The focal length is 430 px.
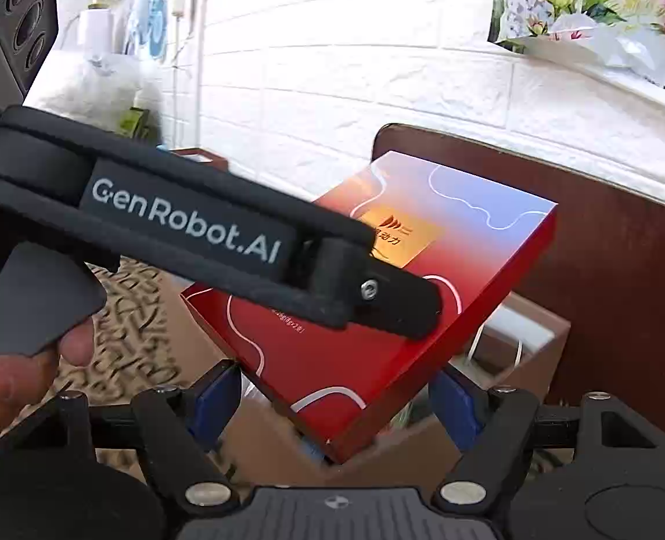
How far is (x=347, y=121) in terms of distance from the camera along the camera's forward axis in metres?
0.559

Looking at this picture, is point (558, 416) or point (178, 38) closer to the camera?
point (558, 416)

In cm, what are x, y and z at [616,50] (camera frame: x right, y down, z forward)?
(21.9, -17.0, 25.2)

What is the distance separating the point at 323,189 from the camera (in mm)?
629

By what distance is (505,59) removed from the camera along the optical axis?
1.169ft

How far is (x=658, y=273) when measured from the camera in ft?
0.863

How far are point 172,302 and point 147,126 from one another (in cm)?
112.8

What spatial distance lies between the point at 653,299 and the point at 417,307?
10.75 inches

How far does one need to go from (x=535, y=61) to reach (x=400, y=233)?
0.296 metres

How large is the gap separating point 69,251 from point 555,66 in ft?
1.263

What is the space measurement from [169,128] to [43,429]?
1.213m

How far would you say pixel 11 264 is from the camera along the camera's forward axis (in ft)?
0.324

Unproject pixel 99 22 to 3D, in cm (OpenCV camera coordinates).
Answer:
(-101.3, -107.5, 146.9)

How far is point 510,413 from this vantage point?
0.082 m

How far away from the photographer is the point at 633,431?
67 mm

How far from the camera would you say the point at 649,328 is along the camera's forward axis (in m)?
0.274

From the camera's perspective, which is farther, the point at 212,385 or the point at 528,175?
the point at 528,175

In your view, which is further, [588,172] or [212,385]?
[588,172]

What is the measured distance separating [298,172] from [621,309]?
512 millimetres

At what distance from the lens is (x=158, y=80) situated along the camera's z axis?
3.849 feet

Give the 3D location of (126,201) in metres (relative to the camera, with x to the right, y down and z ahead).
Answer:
(-0.038, -0.012, 0.073)

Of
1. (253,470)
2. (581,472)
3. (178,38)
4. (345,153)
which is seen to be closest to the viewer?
(581,472)

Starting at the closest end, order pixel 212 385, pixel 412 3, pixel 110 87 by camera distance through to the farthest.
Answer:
pixel 212 385, pixel 412 3, pixel 110 87
